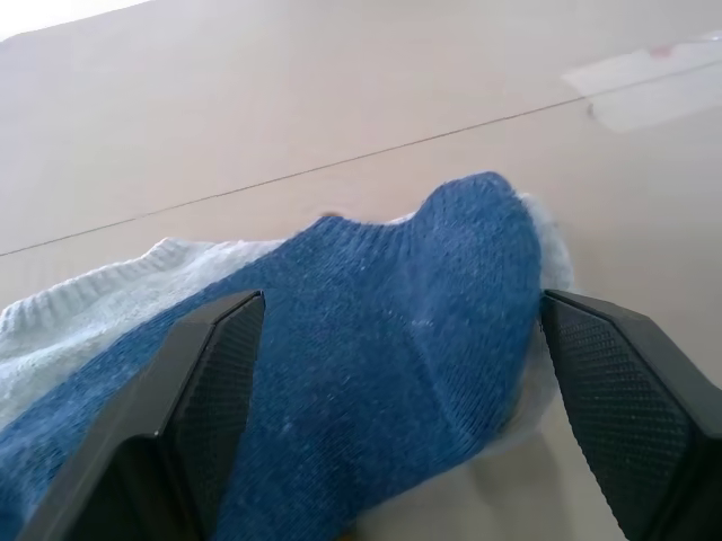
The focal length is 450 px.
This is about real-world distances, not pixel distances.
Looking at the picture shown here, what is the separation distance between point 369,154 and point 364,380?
159mm

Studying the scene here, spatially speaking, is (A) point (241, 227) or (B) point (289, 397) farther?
(A) point (241, 227)

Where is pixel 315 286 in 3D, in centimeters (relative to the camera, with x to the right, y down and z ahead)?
(-1.4, 0.4, 13.4)

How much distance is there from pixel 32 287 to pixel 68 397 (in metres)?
0.138

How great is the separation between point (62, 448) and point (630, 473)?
0.385ft

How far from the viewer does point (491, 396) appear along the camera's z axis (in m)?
0.096

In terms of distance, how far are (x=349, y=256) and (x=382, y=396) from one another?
45 mm

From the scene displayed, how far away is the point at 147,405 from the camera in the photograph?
0.061m

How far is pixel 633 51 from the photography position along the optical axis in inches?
10.41

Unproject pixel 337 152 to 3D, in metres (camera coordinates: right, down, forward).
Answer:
(-0.014, -0.067, 0.252)

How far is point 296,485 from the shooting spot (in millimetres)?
101

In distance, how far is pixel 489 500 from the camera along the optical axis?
0.361ft

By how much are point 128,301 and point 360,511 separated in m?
0.105

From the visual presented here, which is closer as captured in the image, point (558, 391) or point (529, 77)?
point (558, 391)

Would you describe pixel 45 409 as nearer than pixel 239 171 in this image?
Yes

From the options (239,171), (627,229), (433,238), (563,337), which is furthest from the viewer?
(239,171)

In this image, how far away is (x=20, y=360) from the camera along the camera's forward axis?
0.142 m

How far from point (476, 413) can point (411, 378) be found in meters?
0.018

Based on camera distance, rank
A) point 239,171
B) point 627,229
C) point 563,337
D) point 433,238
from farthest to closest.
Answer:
point 239,171 > point 627,229 > point 433,238 > point 563,337

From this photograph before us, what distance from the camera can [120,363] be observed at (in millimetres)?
125

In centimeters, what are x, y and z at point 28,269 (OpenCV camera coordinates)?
(-17.9, -0.1, 23.7)

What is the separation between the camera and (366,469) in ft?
0.346

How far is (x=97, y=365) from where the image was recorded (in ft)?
0.425
